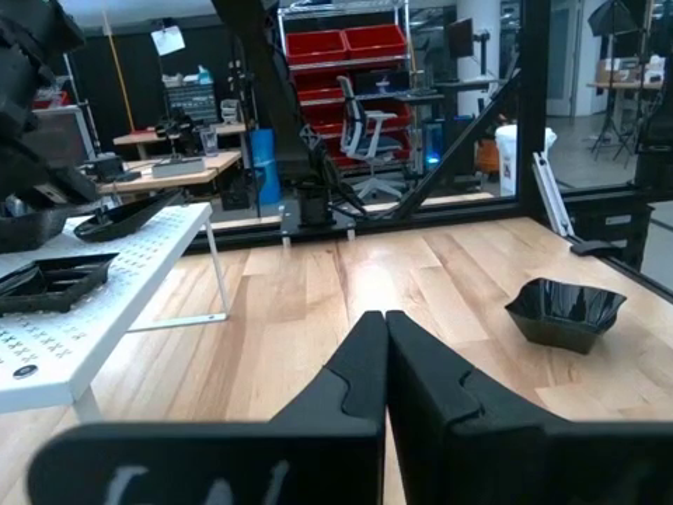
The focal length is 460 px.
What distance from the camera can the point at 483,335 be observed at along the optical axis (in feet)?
1.415

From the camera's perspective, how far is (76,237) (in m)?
0.393

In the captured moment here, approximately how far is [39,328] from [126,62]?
444.9cm

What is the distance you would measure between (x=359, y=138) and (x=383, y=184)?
454 mm

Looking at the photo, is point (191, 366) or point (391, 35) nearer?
point (191, 366)

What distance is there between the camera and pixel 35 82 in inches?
12.38

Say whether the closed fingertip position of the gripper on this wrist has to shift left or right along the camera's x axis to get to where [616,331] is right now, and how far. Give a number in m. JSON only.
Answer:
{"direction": "right", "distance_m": 0.249}

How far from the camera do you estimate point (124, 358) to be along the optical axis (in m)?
0.467

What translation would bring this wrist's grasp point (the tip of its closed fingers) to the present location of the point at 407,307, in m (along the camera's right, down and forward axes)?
(0.067, 0.042, 0.395)

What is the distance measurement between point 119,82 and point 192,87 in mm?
634

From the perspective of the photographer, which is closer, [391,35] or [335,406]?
[335,406]

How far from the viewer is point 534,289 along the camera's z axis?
42.2 centimetres

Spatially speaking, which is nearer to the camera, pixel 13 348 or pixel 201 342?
pixel 13 348

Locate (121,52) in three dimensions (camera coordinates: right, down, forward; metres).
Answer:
(-1.871, -1.738, 3.973)

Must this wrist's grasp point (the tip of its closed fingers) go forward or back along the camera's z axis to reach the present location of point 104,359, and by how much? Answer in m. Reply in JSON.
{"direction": "forward", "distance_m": 0.117}

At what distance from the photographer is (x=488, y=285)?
535 millimetres

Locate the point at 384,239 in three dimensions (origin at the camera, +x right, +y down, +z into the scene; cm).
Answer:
(7.8, -2.1, 72.5)

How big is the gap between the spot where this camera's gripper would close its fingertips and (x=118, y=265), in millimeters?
270

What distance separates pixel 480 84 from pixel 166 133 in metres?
2.330

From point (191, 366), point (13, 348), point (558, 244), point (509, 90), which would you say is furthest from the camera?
point (509, 90)

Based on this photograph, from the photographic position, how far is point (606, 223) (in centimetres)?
76.1

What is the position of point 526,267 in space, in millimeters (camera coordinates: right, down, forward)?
(242, 19, 571)

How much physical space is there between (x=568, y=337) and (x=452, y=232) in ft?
1.173

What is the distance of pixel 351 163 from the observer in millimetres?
4116

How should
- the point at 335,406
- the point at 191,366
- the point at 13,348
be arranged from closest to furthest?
the point at 335,406
the point at 13,348
the point at 191,366

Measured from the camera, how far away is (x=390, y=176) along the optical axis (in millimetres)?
4028

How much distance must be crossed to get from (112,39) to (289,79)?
4089 millimetres
